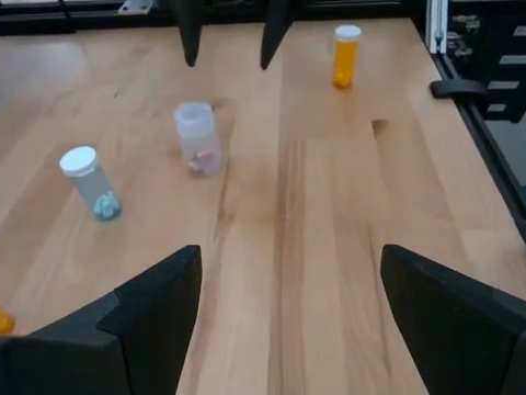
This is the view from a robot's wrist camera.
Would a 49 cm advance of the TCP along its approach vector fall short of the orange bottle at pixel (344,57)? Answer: no
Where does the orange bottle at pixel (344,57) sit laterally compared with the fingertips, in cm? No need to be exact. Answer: right 8 cm
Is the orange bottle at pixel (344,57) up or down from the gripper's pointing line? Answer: up
